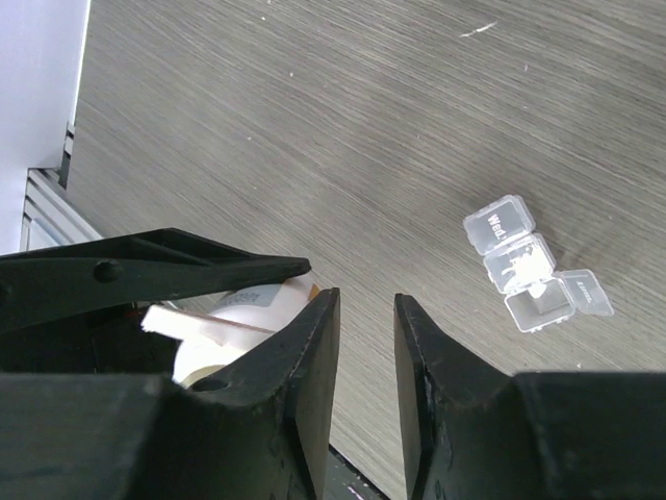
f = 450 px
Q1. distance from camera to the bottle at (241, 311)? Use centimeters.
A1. 17.8 centimeters.

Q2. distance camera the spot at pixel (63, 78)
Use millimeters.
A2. 624 millimeters.

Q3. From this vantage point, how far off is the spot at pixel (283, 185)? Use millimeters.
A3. 410 millimeters.

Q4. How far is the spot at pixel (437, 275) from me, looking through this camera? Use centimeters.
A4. 34.0 centimeters.

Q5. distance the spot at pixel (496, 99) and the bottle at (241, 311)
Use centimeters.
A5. 22.2 centimeters.

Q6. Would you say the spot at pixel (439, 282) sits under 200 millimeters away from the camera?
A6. Nope.

